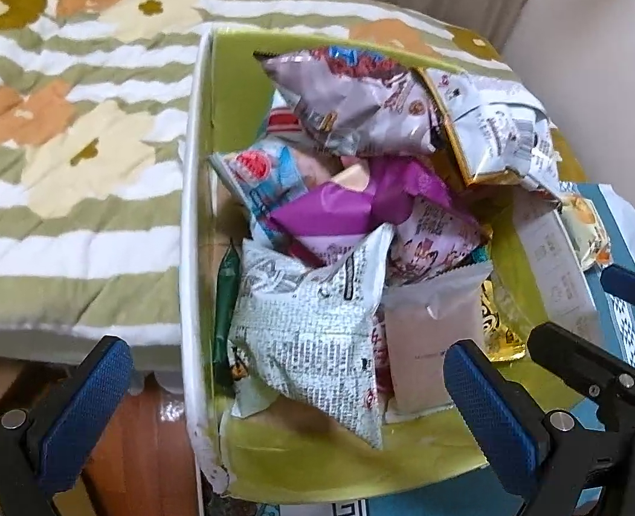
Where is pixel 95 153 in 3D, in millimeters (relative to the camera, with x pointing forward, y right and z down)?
(521, -365, -170)

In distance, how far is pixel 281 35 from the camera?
0.263 metres

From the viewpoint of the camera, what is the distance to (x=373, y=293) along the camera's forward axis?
0.183 meters

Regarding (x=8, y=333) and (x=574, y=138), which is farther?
(x=574, y=138)

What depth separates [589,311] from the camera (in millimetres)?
206

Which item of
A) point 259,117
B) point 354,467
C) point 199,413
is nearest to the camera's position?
point 199,413

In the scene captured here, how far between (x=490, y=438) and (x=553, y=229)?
219 mm

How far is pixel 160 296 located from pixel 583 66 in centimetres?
137.1

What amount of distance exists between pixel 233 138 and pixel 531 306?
0.289 metres

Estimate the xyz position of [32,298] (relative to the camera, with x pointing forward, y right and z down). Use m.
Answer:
(0.385, -0.371, 0.059)

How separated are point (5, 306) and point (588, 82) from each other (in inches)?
61.41

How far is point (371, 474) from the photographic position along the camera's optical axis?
139 millimetres

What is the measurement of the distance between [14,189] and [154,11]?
58.6 centimetres

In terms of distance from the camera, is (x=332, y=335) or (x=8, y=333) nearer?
(x=332, y=335)

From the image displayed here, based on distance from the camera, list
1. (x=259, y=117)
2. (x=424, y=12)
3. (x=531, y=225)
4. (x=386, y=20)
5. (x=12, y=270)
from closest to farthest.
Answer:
(x=531, y=225)
(x=259, y=117)
(x=12, y=270)
(x=386, y=20)
(x=424, y=12)

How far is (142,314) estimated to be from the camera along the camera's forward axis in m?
0.434

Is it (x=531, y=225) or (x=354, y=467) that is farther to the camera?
(x=531, y=225)

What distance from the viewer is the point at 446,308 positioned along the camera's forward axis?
0.228 m

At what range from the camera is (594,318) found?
202mm

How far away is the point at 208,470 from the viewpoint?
113 millimetres

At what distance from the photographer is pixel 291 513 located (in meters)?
0.215

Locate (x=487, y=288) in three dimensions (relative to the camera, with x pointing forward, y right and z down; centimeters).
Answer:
(25.5, 12.6, 2.3)

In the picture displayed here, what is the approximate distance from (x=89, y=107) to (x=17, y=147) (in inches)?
6.34
